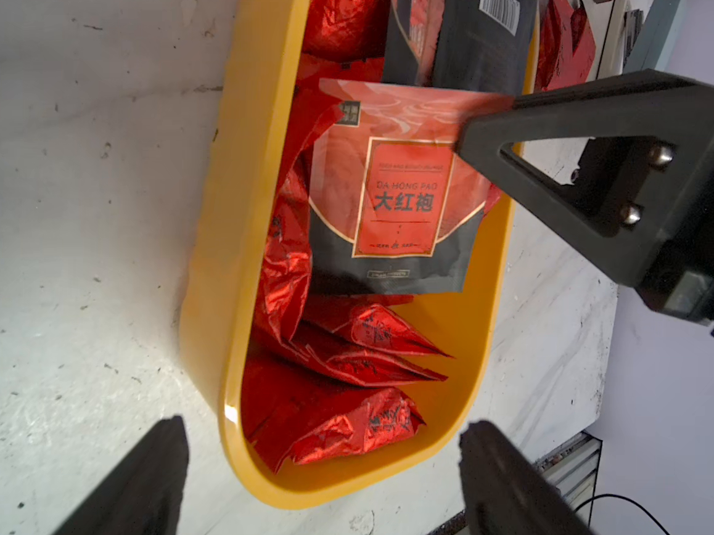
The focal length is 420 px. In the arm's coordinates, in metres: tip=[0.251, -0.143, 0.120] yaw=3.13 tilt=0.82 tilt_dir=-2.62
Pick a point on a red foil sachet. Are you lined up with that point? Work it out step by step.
Red foil sachet: pixel (309, 418)
Going straight down, the gripper lands at: (231, 374)
Gap right in the image ~ 0.032 m
Gap up in the image ~ -0.027 m
Image right, in the arm's axes = (cos(yaw), sin(yaw)) = (cos(3.13), sin(3.13)) = (-1.000, 0.012)
Image up, in the arm's axes = (-sin(yaw), cos(yaw)) = (-0.012, -1.000)
Move = gap right * image right + gap up * image up = 0.032 * (-1.000, 0.012) + (-0.027) * (-0.012, -1.000) = (-0.032, 0.027) m
New position = tip + move = (0.251, -0.143) + (-0.032, 0.027) = (0.219, -0.116) m
Length of the move = sqrt((-0.032)**2 + 0.027**2) = 0.042 m
Lined up (within 0.02 m)? 0.042 >= 0.02, so no
